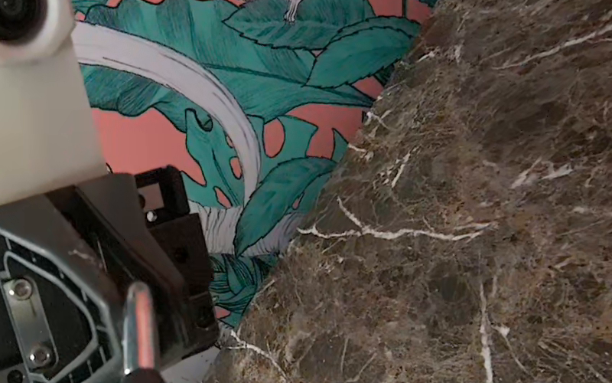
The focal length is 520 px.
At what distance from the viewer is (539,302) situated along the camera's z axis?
423mm

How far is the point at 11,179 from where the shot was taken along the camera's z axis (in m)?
0.163

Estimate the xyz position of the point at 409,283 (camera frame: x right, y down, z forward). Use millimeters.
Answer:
(88, 83, 525)

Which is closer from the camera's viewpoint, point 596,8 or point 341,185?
point 596,8

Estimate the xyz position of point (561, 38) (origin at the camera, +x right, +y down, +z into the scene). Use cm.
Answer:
(20.2, -11.4, 56.5)

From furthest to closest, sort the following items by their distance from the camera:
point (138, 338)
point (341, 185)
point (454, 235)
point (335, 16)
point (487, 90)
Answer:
point (335, 16)
point (341, 185)
point (487, 90)
point (454, 235)
point (138, 338)

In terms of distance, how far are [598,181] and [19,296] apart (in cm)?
41.7

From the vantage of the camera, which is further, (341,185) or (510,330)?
(341,185)

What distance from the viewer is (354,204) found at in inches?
26.06

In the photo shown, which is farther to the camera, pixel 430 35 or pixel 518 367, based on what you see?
pixel 430 35

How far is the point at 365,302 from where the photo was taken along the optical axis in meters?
0.554

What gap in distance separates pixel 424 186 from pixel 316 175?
238 mm

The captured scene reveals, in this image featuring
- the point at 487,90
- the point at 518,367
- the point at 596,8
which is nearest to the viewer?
the point at 518,367

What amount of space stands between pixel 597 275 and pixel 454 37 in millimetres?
359

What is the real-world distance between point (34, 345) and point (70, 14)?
0.320 ft

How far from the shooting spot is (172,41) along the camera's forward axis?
68.6 cm

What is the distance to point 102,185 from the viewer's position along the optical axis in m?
0.154

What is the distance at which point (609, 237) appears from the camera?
16.45 inches

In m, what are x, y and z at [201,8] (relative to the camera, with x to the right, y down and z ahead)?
(-0.140, -0.217, 0.699)

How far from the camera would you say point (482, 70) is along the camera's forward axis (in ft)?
2.045

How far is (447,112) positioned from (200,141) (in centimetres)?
29.3

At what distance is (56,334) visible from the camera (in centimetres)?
14.3

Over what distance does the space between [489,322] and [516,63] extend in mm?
255
